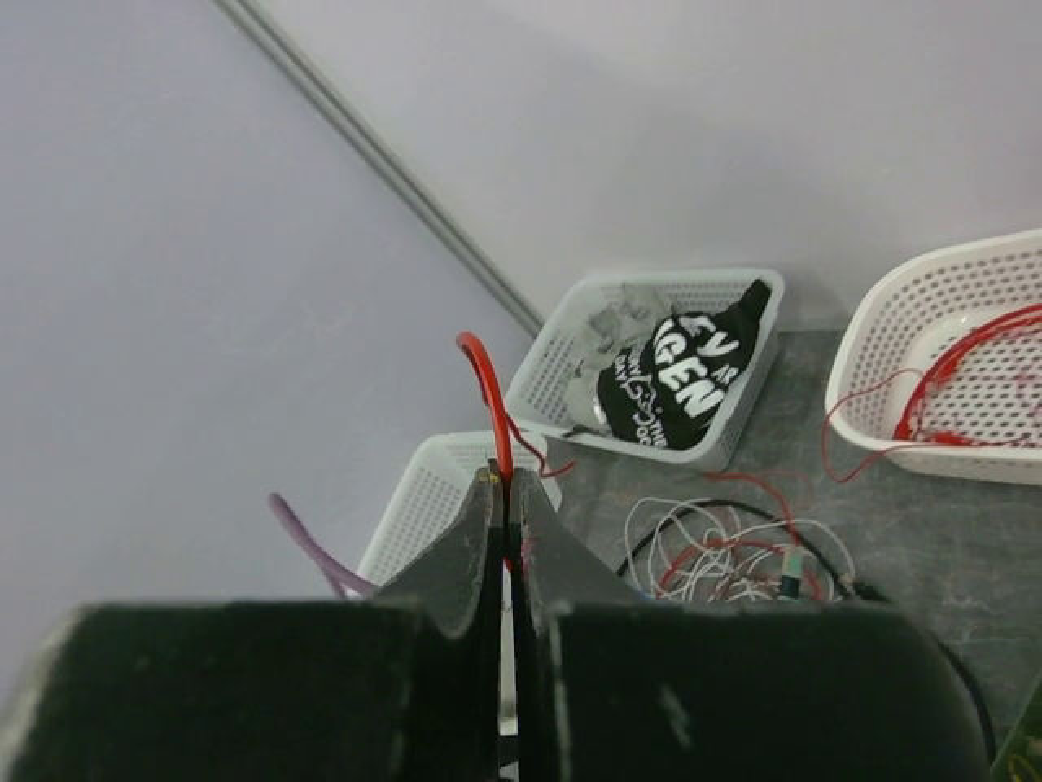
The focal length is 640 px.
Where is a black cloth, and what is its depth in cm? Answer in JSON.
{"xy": [663, 386], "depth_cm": 71.7}
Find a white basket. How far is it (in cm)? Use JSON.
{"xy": [953, 289], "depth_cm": 65.0}
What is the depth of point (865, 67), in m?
0.53
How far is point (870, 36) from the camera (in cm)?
50.6
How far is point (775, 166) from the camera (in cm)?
64.9
